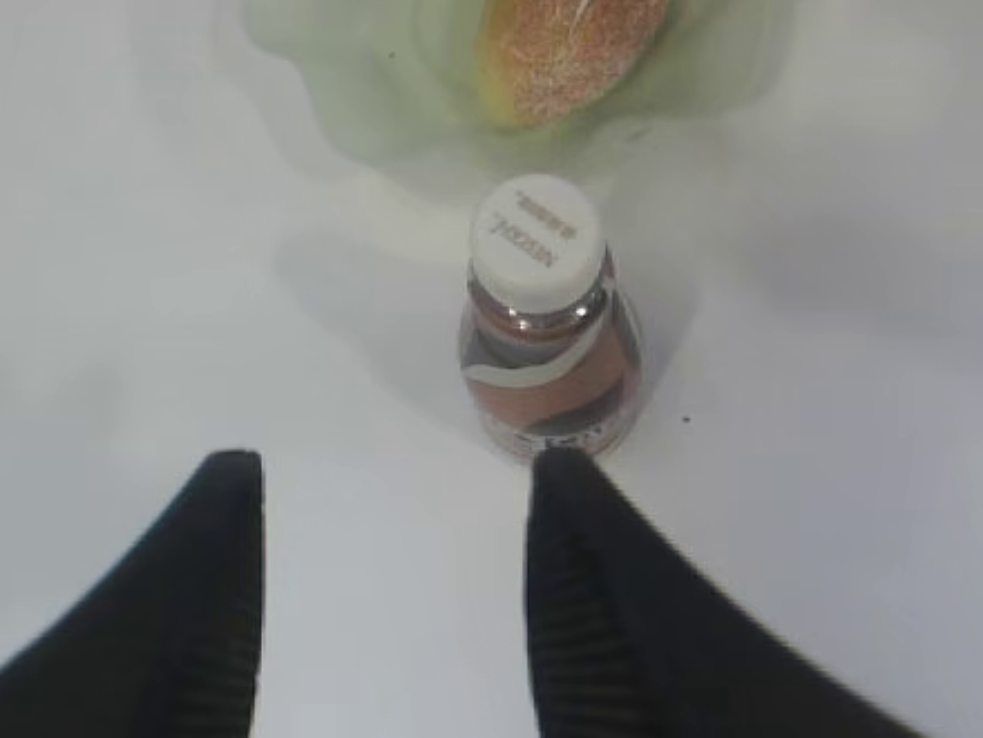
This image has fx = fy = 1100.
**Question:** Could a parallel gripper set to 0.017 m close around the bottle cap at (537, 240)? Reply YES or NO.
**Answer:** NO

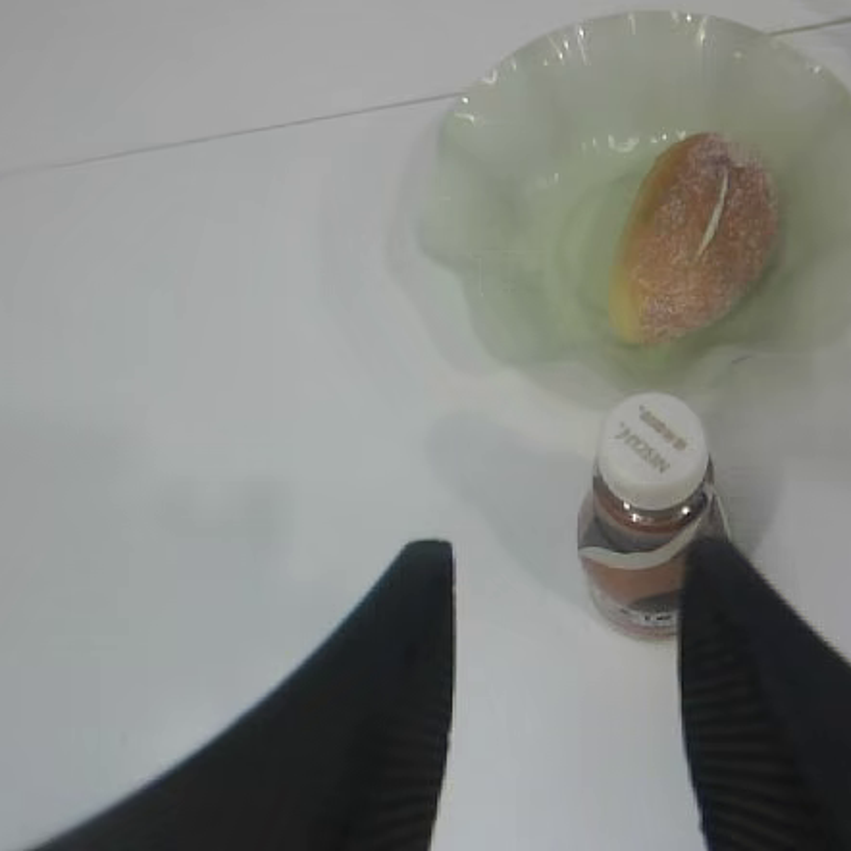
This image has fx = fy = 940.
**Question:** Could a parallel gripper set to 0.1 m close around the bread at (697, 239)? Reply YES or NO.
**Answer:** YES

